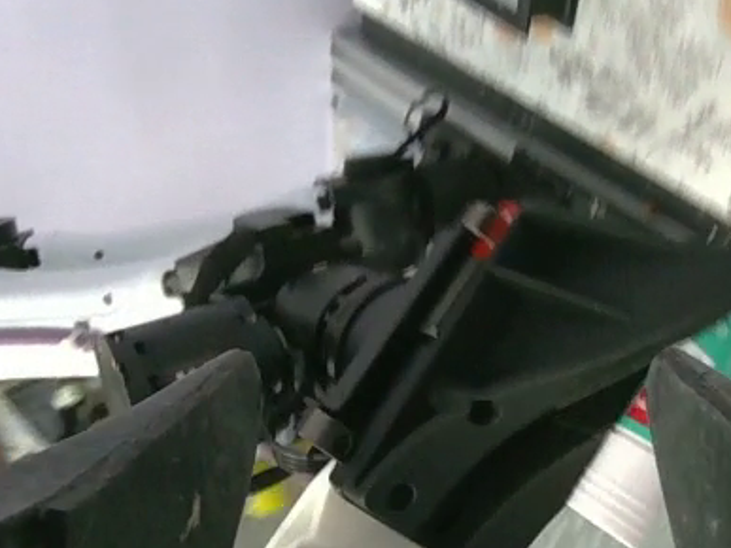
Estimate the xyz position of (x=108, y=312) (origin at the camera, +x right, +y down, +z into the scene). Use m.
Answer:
(-0.125, 0.019, 0.420)

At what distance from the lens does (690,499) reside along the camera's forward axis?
0.12 metres

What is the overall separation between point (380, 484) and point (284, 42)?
0.71 metres

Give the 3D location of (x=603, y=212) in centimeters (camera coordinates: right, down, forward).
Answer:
(15.8, -4.1, 52.7)

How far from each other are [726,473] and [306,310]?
23.1cm

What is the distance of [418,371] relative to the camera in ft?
0.74

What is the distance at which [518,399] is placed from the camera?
0.21 m

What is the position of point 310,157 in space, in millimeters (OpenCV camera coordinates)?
(-60, -131, 935)

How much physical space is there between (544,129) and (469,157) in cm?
7.0

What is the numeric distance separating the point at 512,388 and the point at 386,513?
1.88 inches

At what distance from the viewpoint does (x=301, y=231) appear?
375mm

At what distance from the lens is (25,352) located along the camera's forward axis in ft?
1.43

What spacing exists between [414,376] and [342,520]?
0.05 metres

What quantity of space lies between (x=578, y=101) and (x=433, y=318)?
341 millimetres

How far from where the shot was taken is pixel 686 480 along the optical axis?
12.0 centimetres

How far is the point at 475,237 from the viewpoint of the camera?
0.25 m

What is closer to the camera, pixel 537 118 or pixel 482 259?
pixel 482 259

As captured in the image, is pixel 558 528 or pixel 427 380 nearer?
pixel 427 380

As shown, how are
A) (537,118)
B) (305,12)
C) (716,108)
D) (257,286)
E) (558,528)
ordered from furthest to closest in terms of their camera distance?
(305,12) → (558,528) → (537,118) → (716,108) → (257,286)

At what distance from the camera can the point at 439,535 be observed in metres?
0.24

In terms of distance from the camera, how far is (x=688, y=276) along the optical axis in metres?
0.20

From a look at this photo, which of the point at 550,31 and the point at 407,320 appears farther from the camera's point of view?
the point at 550,31

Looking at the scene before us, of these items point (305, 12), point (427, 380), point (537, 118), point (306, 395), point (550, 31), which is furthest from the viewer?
point (305, 12)
